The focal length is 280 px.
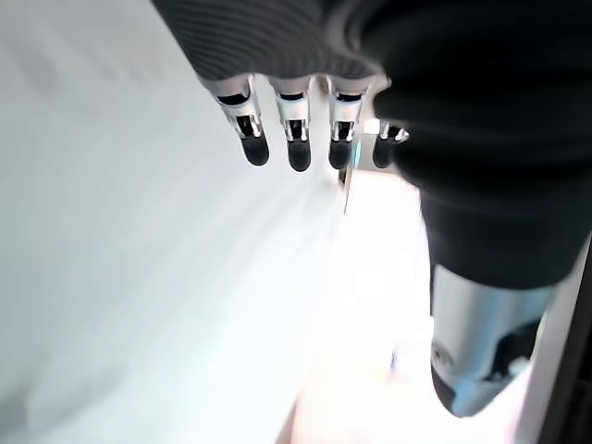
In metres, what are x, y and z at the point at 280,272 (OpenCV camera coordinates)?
(-0.070, 0.145, 0.794)

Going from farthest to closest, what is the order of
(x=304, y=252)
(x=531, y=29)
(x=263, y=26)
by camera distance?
(x=304, y=252), (x=263, y=26), (x=531, y=29)

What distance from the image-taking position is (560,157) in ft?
0.260

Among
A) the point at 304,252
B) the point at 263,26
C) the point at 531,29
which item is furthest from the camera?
the point at 304,252

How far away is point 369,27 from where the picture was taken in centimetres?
8.0

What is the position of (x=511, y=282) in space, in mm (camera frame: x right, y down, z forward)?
(90, 26, 120)

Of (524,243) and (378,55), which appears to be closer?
(378,55)

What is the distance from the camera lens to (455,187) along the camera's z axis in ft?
0.249

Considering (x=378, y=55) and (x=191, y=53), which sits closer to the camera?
(x=378, y=55)

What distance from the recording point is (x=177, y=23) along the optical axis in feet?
0.333

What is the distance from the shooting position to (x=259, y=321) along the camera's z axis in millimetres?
705

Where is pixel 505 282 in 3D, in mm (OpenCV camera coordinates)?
(88, 27, 121)

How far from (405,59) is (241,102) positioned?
113 millimetres

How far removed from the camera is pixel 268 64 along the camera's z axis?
0.367 ft

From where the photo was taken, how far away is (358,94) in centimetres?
15.0

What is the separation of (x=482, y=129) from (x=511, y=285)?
0.093 metres

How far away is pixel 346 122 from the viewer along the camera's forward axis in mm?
145

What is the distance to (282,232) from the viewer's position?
762mm

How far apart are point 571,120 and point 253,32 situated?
10.0 cm

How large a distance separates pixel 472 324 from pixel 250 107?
17.5 centimetres

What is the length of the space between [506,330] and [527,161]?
105 mm

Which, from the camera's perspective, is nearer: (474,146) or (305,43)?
(474,146)
